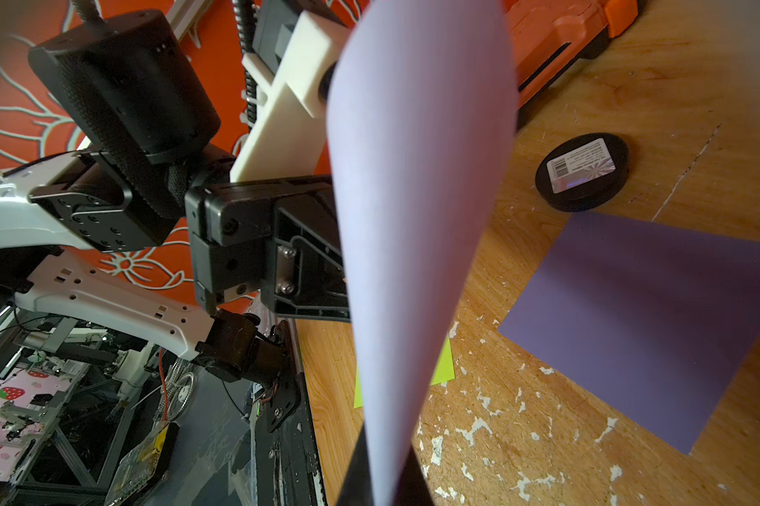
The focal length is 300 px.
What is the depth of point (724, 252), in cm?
21.8
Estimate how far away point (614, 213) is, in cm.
28.4
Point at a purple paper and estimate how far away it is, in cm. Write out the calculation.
Pixel: (643, 306)
Edges: (592, 393), (688, 230)
Apparent size = √((688 - 592)² + (393 - 230)²) = 189 px
Physical size ≈ 14.5 cm
Depth = focal length · physical size / apparent size = 300 · 14.5 / 189 = 23.0 cm
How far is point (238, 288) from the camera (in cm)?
17.3
